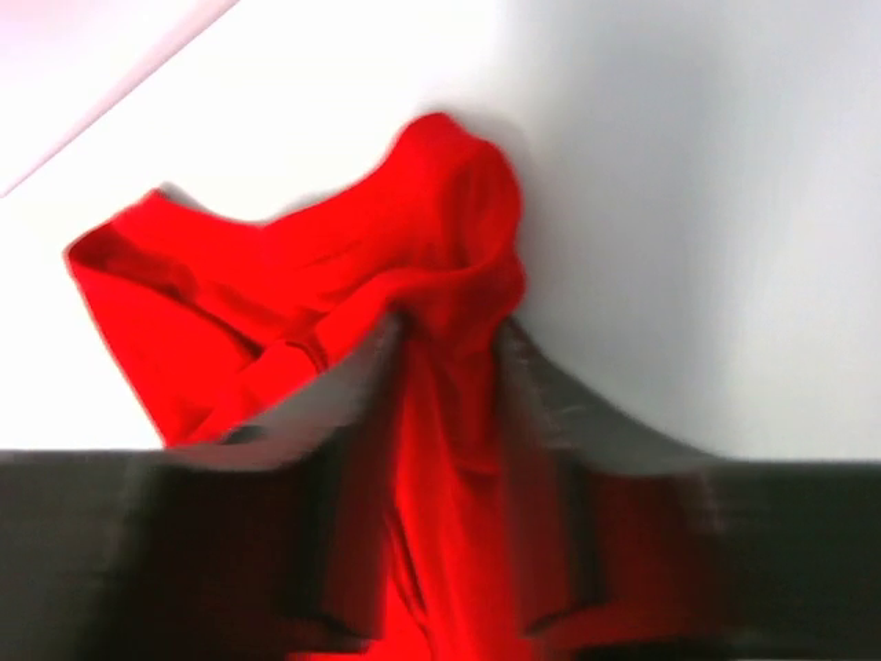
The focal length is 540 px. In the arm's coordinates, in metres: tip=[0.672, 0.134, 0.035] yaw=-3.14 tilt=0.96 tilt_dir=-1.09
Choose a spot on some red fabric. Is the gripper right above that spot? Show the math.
Red fabric: pixel (218, 313)
Going straight down, the gripper lands at: (442, 395)
Offset right in the picture: about -0.096 m
Offset up in the picture: about 0.022 m
Picture right, in the arm's axes = (cos(yaw), sin(yaw)) = (cos(-3.14), sin(-3.14)) = (-1.000, -0.002)
Picture up, in the arm's axes = (-sin(yaw), cos(yaw)) = (0.002, -1.000)
Move = offset right * picture right + offset up * picture up = -0.096 * (-1.000, -0.002) + 0.022 * (0.002, -1.000) = (0.096, -0.022) m
Goal = tip + move = (0.672, 0.134) + (0.096, -0.022) = (0.768, 0.112) m
Length of the move = sqrt(0.096^2 + (-0.022)^2) = 0.098 m
Lined up (within 0.02 m)? 0.098 >= 0.02, so no
